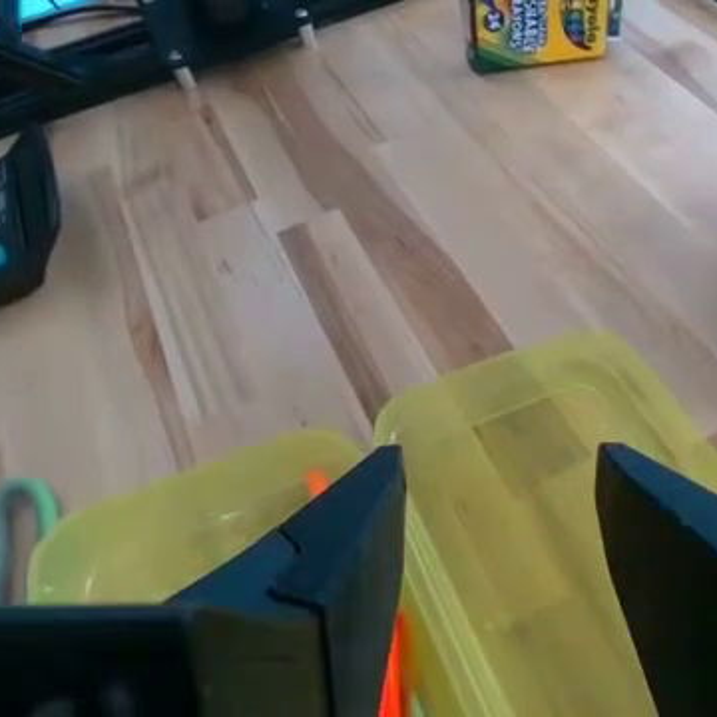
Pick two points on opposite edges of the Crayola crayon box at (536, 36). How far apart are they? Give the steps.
Physical size ~ 11.0 cm
Edge pixels: (469, 36), (612, 36)
Size in pixels = 612 - 469 = 143 px
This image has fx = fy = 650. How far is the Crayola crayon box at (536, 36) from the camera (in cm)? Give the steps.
Depth = focal length * physical size / size in pixels = 650 * 11.0 / 143 = 50.0 cm
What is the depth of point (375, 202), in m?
0.431
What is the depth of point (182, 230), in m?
0.431
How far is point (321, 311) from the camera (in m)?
0.380
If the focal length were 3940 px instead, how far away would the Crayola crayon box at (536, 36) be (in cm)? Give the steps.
Depth = focal length * physical size / size in pixels = 3940 * 11.0 / 143 = 303.1 cm
